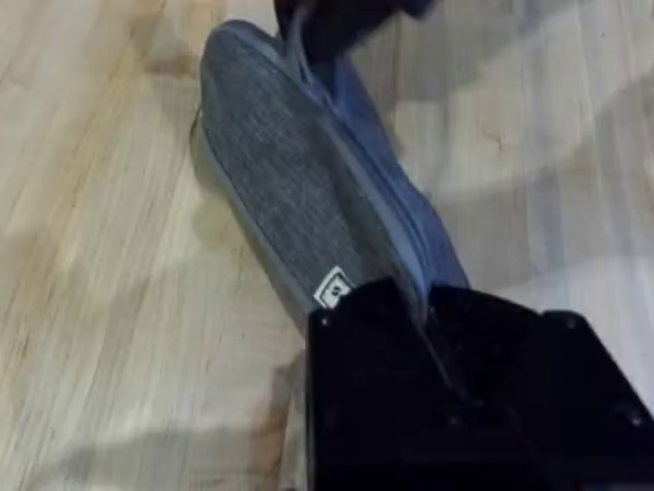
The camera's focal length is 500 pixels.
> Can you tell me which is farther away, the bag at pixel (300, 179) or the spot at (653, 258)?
The spot at (653, 258).
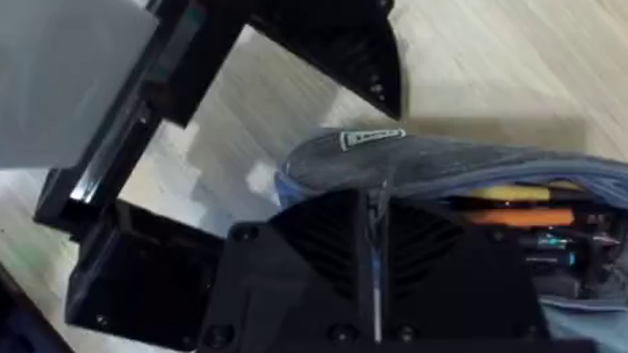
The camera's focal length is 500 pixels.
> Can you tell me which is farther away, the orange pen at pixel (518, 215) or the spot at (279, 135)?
The spot at (279, 135).
